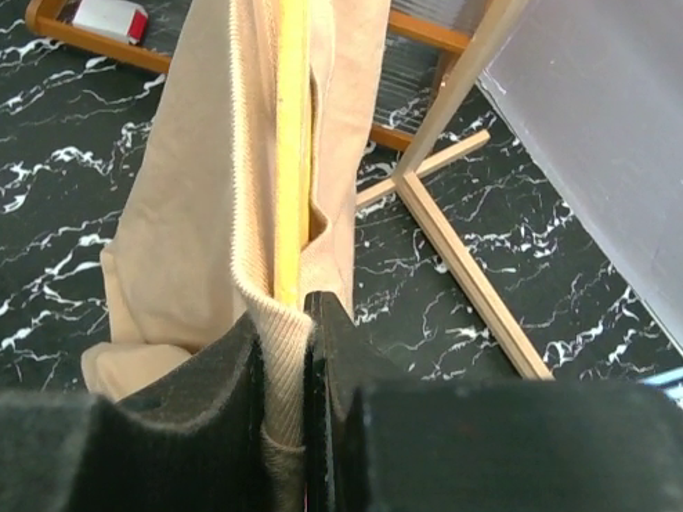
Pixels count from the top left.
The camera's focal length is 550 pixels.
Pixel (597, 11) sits 56 cm from the camera.
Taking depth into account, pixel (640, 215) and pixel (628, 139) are 9 cm apart.
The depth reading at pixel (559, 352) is 62 cm.
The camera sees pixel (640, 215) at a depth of 63 cm.
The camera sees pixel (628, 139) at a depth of 60 cm.
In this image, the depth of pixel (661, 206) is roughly 60 cm.
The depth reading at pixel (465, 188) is 67 cm.
